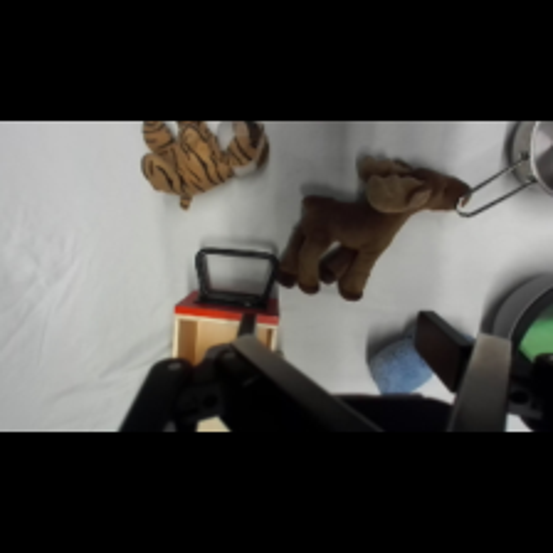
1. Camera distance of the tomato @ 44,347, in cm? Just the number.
not found
2. Is the drawer @ 228,312 more than 40 centimetres from where the picture was taken? Write 1 for yes and 0 for no.
0
